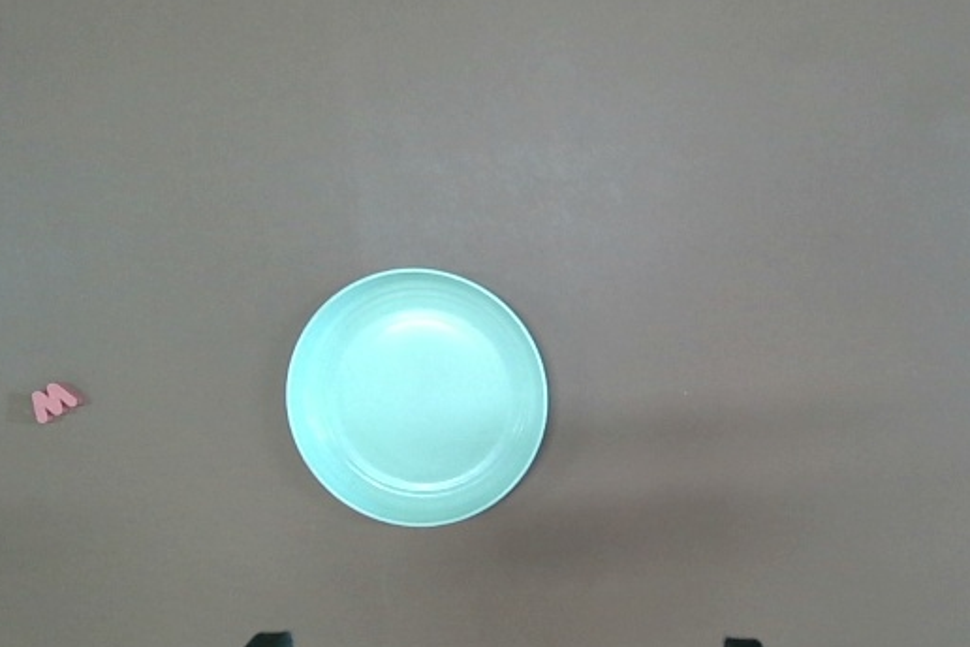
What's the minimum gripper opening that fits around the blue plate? Edge to edge, the blue plate spans 20 centimeters.
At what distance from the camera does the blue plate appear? The blue plate has a depth from the camera of 57 centimeters.
